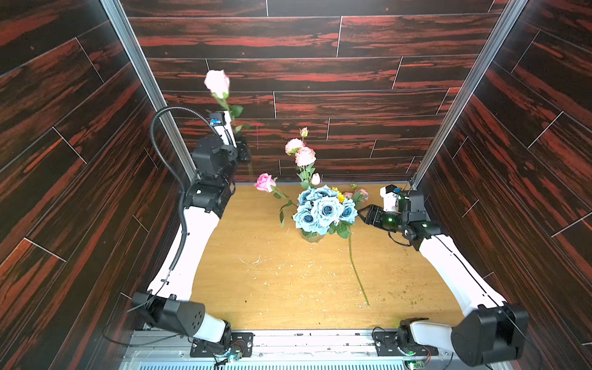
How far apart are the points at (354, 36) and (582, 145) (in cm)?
65.8
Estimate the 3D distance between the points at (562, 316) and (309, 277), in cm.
70.5
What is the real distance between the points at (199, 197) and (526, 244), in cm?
89.8
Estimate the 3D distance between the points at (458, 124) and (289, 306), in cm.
99.5
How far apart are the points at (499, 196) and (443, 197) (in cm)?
28.0
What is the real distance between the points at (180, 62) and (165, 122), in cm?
26.5
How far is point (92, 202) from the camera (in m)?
0.619
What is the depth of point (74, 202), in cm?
56.7
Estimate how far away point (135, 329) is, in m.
0.783
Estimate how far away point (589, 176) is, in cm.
51.1
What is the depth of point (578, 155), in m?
0.528
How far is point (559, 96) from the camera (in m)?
0.571
